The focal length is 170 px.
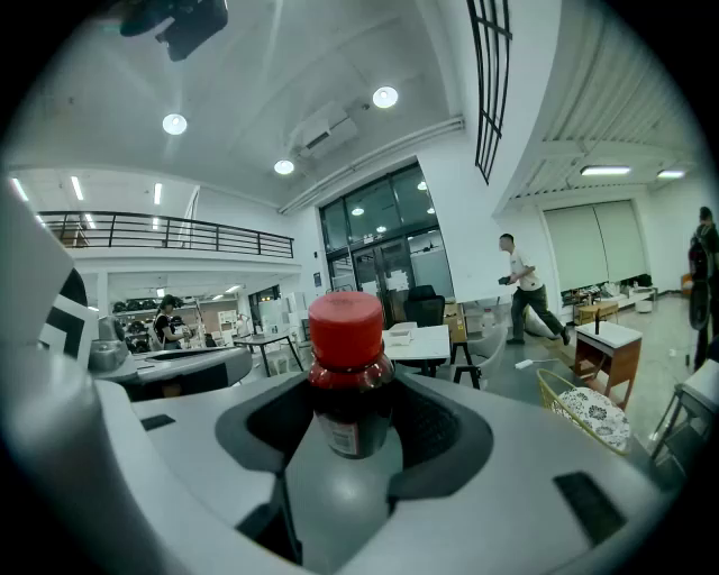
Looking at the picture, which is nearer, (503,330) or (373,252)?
(503,330)

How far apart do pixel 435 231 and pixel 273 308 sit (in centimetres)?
573.3

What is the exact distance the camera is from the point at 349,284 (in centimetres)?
491.2

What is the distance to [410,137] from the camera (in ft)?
10.28

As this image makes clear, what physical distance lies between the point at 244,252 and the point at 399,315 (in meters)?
4.56

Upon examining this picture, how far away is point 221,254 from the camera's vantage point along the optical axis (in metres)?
3.42

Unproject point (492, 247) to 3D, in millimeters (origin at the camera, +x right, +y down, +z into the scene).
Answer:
(2870, -923, 2949)

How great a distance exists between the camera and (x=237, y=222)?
4.05 meters

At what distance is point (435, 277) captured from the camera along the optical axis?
387.9 centimetres

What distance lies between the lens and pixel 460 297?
340.0 cm

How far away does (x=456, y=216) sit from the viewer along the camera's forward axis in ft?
10.79

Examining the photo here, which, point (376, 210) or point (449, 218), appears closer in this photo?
point (449, 218)

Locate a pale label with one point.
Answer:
[343,435]

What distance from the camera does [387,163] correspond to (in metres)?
3.88

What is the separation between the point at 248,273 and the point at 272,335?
2665 mm

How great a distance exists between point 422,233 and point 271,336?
4.03 meters

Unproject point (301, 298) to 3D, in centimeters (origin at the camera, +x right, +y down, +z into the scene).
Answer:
(-182.4, 22.5, 556.6)

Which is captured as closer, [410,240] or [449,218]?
[449,218]
